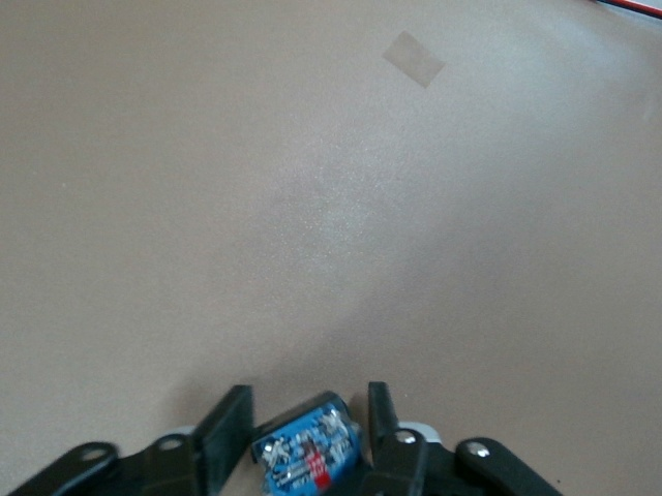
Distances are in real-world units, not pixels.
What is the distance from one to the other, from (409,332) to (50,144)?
17.3 cm

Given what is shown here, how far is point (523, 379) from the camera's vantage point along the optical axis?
0.183 meters

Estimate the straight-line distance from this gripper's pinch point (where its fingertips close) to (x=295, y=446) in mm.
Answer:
28

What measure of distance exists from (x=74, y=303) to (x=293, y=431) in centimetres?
9.7

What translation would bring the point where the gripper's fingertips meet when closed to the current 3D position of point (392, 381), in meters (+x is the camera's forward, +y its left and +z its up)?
(0.006, -0.035, 0.007)

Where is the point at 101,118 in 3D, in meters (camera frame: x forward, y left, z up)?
(0.174, 0.102, 0.059)

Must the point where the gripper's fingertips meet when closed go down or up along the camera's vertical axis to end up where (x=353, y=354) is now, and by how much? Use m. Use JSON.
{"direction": "up", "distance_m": 0.019}

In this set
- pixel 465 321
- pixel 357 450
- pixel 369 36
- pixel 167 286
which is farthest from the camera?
pixel 369 36

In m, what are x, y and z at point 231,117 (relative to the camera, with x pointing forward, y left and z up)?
(0.187, 0.048, 0.063)

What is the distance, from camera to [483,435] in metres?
0.172

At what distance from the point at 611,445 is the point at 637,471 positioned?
16mm

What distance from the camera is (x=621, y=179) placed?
0.226 metres

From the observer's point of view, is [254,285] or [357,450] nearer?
[357,450]

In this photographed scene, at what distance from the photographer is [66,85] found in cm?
17.5

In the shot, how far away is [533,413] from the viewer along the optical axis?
17.9 centimetres

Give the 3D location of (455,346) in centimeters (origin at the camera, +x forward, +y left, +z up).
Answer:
(18.0, -5.5, -4.3)

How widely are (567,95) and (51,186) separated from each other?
27.1 centimetres

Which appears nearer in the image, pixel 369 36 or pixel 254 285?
pixel 254 285

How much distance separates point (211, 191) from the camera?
0.577ft

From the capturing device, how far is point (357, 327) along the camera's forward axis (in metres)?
0.174

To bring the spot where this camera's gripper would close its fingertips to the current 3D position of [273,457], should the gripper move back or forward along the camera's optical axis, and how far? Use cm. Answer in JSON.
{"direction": "back", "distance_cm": 2.8}

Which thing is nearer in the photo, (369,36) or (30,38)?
(30,38)

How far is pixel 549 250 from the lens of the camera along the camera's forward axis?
20.4 centimetres

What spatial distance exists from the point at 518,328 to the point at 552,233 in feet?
0.184

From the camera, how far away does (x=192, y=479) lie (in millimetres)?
91

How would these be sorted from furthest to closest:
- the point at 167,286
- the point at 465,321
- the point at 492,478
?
the point at 465,321
the point at 167,286
the point at 492,478

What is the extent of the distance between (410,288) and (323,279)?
40 mm
